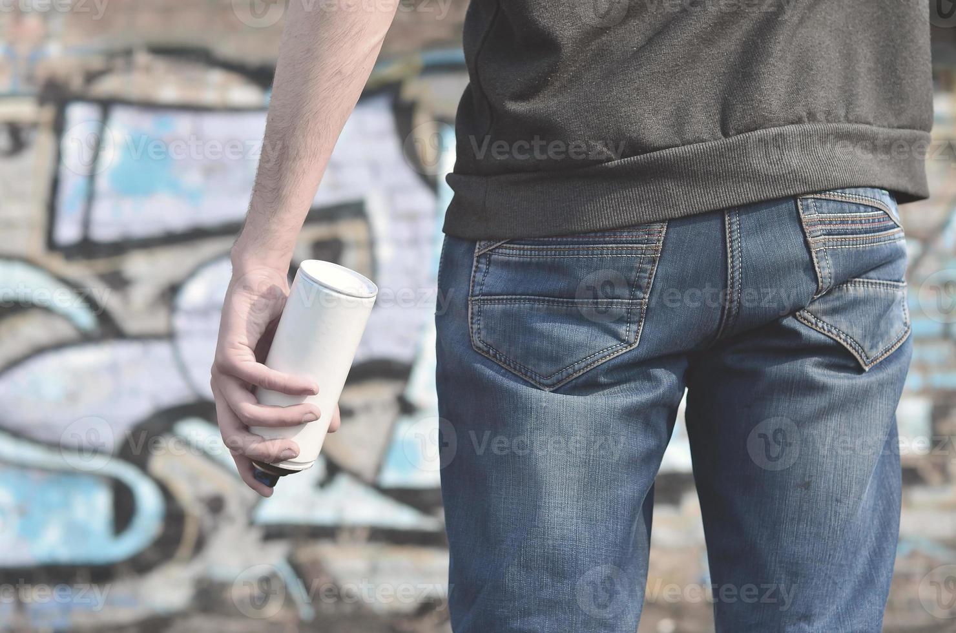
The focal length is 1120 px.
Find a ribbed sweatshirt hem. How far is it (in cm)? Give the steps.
Pixel: (688, 181)
Edge pixels: (447, 215), (925, 146)
Apparent span = sqrt((925 - 447)^2 + (215 - 146)^2) = 483 px
True span: about 37.3 cm
Distance = focal length * true span / apparent span = 1120 * 37.3 / 483 = 86.5 cm
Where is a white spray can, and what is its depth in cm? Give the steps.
Pixel: (314, 352)
Edge pixels: (272, 485), (338, 265)
Apparent span = sqrt((338 - 272)^2 + (485 - 265)^2) = 230 px
True span: about 19.2 cm
Distance = focal length * true span / apparent span = 1120 * 19.2 / 230 = 93.5 cm
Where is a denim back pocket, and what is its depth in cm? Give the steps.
Pixel: (562, 300)
Edge pixels: (472, 336), (656, 263)
Apparent span = sqrt((656 - 472)^2 + (336 - 263)^2) = 198 px
True span: about 15.1 cm
Distance = focal length * true span / apparent span = 1120 * 15.1 / 198 = 85.4 cm
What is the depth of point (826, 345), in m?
0.876
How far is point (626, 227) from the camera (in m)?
0.862
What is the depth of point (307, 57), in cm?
90.1
